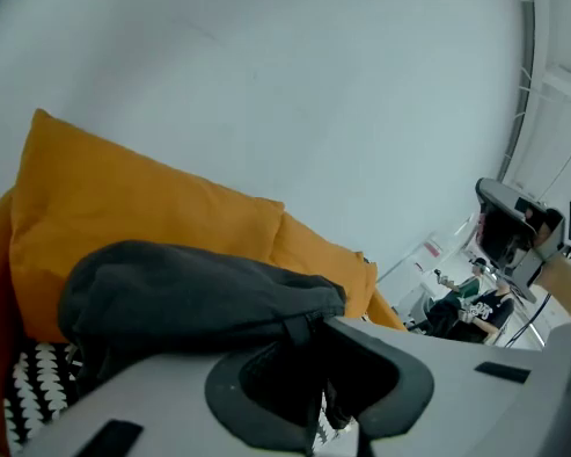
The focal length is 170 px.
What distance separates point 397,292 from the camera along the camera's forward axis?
1.407 m

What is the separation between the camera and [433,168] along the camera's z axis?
72.9 cm

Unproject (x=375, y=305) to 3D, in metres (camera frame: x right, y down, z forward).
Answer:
(0.584, 0.512, 0.991)

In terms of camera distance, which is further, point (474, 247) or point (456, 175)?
point (474, 247)

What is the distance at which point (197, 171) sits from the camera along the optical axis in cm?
40.0

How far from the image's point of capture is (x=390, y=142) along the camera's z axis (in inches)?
20.94

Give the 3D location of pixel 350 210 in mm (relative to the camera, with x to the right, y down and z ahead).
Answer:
(273, -78, 704)

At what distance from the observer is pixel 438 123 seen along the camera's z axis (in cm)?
53.4

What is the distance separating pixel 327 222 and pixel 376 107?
451 mm

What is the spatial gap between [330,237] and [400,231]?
0.621m

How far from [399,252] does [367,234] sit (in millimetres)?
667

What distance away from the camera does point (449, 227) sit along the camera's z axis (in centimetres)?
147.3

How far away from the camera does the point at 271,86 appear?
32.4 cm

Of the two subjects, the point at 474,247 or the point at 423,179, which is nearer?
the point at 423,179

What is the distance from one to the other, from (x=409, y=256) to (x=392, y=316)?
78.4 centimetres

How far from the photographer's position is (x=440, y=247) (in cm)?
125.9

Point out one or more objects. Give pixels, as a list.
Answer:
- dark backpack (189,295)
